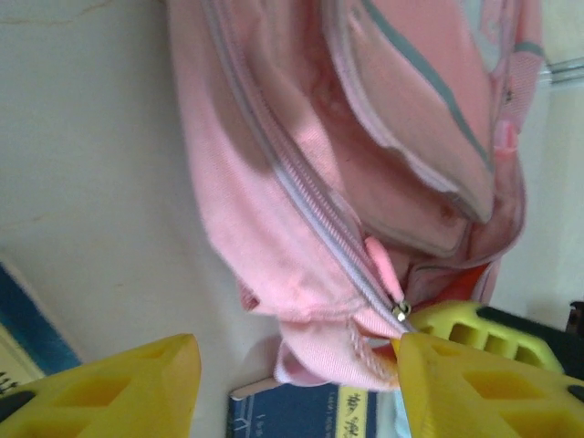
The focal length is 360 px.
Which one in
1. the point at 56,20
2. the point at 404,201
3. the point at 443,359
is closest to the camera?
the point at 443,359

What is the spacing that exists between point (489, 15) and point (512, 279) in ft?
1.402

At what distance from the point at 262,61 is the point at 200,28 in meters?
0.027

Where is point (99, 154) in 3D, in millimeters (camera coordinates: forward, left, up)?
(150, 81, 27)

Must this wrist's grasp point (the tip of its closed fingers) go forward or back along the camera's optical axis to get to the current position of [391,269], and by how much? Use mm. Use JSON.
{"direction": "forward", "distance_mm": 48}

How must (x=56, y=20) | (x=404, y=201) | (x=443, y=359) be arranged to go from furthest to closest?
(x=404, y=201) → (x=56, y=20) → (x=443, y=359)

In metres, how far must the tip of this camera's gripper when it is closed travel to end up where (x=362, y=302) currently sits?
0.054

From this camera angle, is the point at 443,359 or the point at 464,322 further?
the point at 464,322

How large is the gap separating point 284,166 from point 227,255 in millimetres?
52

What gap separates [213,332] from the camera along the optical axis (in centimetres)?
19.2

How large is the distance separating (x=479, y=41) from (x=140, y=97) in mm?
254

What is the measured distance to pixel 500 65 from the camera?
0.956ft

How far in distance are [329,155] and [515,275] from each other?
576mm

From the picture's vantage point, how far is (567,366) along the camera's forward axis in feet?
0.439

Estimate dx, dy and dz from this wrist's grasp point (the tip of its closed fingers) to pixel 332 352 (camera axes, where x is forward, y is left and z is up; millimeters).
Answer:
(59, -16, -22)

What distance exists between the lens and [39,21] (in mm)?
133

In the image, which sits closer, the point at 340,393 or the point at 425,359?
the point at 425,359

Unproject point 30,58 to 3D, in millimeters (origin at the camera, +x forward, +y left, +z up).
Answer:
(132, 97, 59)

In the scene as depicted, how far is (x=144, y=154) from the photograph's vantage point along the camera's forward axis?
16.2 centimetres

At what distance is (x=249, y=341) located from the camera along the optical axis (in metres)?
0.209

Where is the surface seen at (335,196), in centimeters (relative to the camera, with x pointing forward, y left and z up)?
(13.0, -1.5, 0.8)

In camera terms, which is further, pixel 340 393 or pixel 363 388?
pixel 340 393

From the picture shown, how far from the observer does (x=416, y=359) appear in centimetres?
8.1

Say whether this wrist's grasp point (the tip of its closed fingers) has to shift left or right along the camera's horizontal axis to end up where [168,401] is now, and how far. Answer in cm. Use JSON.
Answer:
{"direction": "left", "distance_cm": 2.7}

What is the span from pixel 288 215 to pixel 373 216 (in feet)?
0.215

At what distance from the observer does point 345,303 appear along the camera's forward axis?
0.142 m

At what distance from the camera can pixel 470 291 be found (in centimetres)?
20.9
